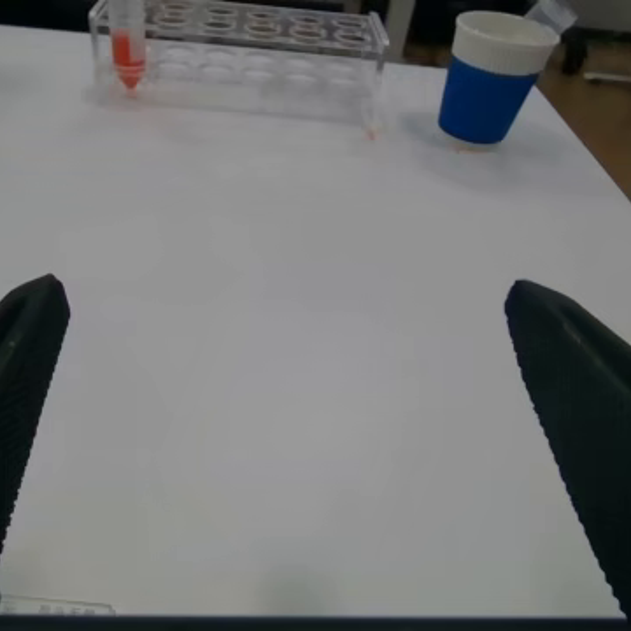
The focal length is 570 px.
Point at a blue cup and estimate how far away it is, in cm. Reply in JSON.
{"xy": [503, 44], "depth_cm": 41.6}
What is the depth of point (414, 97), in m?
0.56
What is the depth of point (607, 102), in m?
2.46
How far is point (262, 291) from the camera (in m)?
0.33
